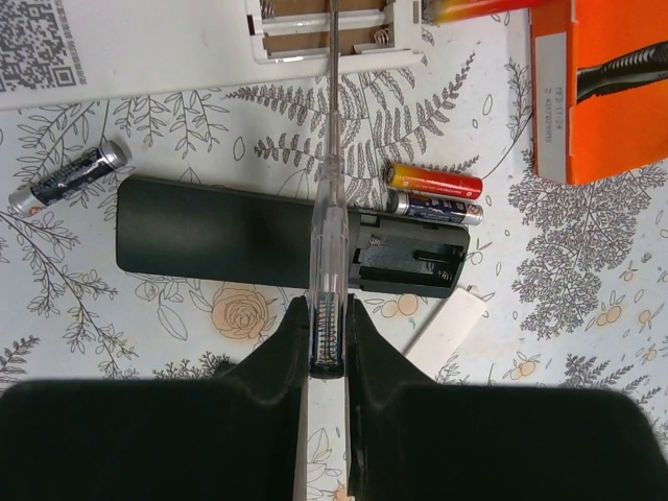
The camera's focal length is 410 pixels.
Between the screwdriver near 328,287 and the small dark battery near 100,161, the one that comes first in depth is the screwdriver.
